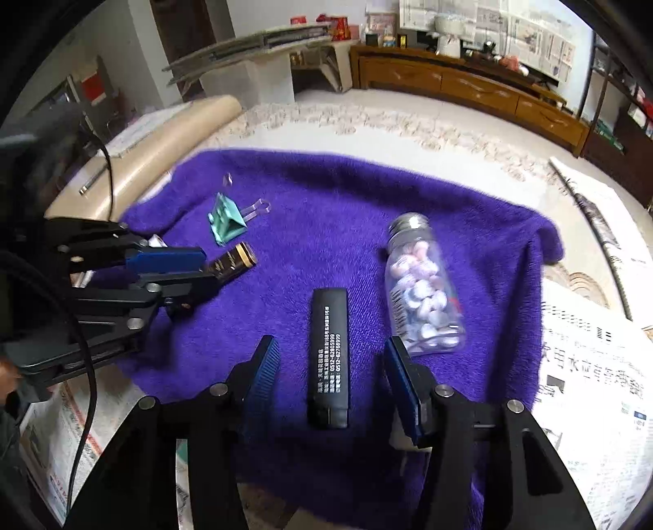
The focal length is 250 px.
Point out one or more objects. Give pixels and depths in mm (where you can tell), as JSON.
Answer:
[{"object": "black bar", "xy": [330, 351], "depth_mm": 128}, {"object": "clear pill bottle", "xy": [422, 294]}]

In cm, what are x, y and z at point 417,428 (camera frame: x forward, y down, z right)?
(6.5, 4.6, 2.7)

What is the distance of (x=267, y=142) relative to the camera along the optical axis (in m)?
0.295

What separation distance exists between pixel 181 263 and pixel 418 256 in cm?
15.7

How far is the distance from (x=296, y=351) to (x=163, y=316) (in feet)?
0.369

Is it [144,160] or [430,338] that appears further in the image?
[144,160]

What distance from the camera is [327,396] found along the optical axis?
116mm

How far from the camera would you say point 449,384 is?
4.73 inches

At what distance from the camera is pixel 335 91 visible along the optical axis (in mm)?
1551

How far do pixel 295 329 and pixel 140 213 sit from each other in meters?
0.192

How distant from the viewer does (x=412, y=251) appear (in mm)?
138

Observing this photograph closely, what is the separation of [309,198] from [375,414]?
0.172 meters

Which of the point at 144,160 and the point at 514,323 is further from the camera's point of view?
the point at 144,160

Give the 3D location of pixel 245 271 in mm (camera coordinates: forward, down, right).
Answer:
(174, -5, -62)

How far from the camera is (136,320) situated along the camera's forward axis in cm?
9.5

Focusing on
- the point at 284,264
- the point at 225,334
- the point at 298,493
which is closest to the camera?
the point at 298,493

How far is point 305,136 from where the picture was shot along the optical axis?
0.955 feet

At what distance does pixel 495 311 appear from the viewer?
5.38 inches
